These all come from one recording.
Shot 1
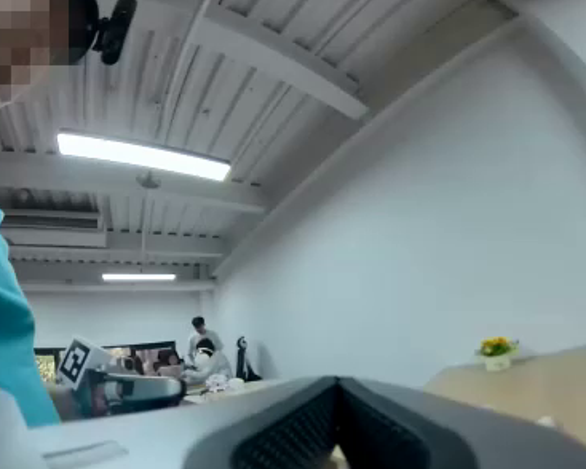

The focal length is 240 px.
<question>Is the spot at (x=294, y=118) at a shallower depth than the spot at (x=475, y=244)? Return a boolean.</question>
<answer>false</answer>
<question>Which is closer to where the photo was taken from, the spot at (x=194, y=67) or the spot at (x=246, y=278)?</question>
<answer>the spot at (x=194, y=67)</answer>
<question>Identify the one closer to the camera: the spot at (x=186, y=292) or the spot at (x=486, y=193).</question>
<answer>the spot at (x=486, y=193)</answer>
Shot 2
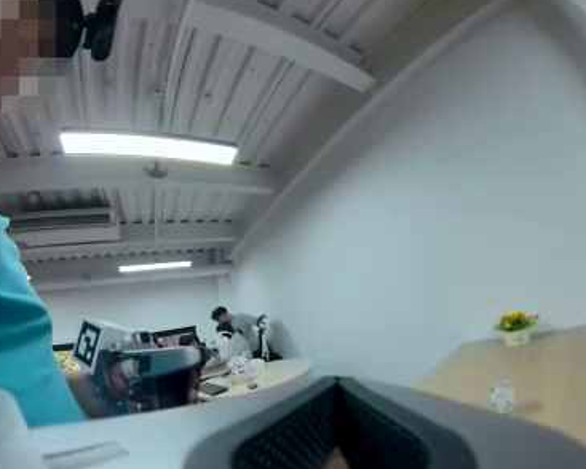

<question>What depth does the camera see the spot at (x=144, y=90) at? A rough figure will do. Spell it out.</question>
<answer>one hundred sixty-four centimetres</answer>
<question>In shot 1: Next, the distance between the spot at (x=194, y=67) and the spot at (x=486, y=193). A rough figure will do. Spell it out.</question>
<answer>two hundred five centimetres</answer>
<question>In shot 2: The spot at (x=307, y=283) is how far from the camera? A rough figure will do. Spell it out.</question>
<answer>two hundred fifty-eight centimetres</answer>
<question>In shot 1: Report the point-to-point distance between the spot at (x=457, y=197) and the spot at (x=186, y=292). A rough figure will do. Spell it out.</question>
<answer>five hundred twenty-seven centimetres</answer>
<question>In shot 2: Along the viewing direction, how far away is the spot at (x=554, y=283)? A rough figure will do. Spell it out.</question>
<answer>seventy centimetres</answer>
